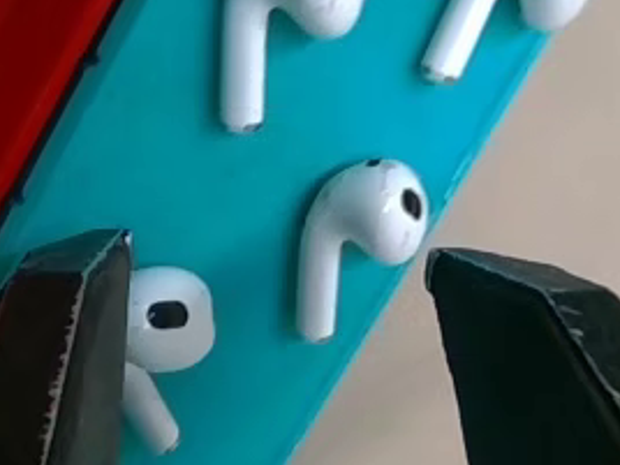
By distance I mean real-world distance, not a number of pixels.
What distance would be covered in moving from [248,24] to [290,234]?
33 millimetres

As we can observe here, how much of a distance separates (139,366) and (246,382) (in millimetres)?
21

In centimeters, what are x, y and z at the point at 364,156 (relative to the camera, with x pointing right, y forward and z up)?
(0.8, 13.6, 1.1)

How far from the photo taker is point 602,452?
0.072m

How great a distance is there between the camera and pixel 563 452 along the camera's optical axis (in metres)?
0.077

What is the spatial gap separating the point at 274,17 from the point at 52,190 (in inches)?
1.45

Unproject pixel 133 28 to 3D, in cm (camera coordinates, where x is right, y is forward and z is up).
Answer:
(-2.2, 11.0, 2.5)

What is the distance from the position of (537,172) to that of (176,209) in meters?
0.064

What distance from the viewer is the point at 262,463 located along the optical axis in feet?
0.472

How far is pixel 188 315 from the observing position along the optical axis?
121mm

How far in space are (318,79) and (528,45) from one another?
37 millimetres

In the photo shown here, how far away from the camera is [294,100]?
5.00 inches

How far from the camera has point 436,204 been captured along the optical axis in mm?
145

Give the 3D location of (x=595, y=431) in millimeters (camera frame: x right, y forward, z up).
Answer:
(22, 72, -15)

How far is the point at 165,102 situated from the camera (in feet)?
0.385

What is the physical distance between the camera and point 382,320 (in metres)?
0.148

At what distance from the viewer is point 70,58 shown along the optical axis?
0.287ft

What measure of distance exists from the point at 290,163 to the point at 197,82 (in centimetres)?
1.9
